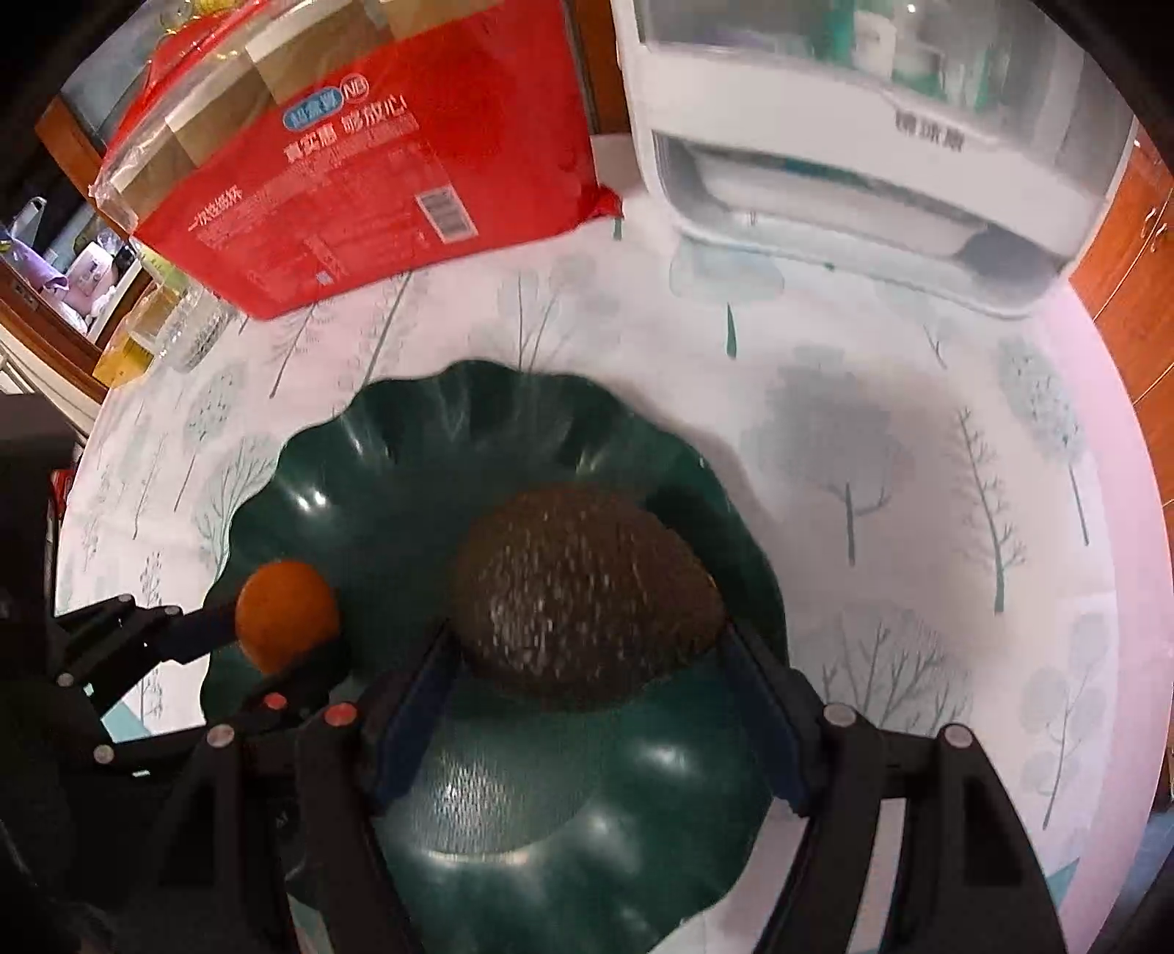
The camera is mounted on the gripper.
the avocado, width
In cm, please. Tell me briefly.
The avocado has a width of 5.8cm.

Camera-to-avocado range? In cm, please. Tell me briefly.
The depth of the avocado is 9.7cm.

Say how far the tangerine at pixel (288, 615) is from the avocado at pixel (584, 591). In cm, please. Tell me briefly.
distance from the tangerine to the avocado is roughly 11.7cm

